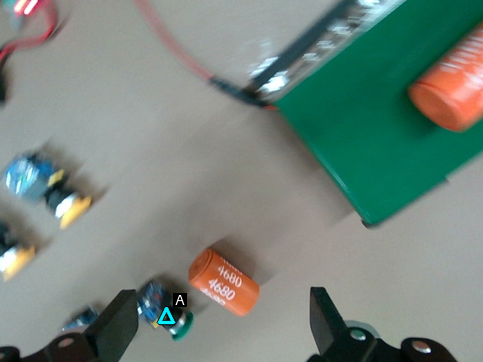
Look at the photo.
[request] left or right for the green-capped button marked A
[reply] Left.
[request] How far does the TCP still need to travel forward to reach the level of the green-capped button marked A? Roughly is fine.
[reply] 19 centimetres.
